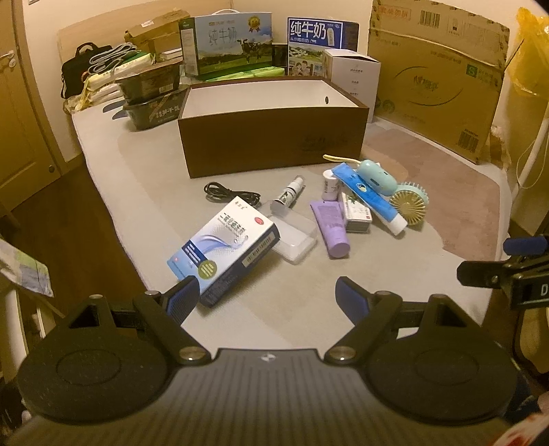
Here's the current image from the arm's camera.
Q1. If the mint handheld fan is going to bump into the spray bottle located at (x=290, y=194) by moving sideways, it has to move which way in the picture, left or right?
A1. left

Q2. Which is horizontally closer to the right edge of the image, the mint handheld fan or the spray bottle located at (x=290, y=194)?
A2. the mint handheld fan

